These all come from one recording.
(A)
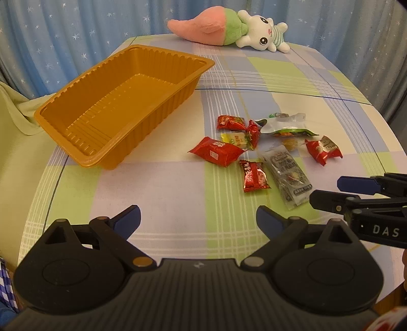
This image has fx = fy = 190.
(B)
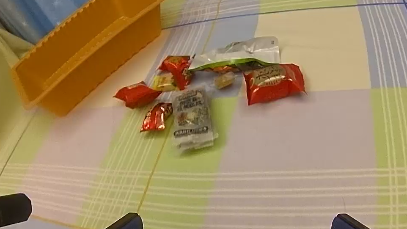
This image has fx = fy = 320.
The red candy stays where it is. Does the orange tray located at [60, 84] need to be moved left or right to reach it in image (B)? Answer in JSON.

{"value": "right"}

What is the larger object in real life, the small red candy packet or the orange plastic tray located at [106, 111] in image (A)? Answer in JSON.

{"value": "orange plastic tray"}

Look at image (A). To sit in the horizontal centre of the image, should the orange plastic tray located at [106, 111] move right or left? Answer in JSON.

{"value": "right"}

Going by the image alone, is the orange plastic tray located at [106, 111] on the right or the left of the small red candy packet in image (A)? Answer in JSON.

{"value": "left"}

